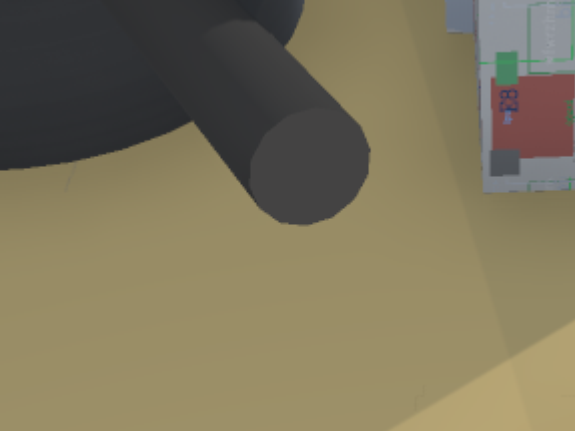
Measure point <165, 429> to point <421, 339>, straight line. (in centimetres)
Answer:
~6.6 cm
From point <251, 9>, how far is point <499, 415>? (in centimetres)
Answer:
~15.4 cm
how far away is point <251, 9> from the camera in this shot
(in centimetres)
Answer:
~48.9 cm
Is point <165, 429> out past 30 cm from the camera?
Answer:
yep
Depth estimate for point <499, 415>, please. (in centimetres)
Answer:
~39.4 cm
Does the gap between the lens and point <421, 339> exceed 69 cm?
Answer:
nope
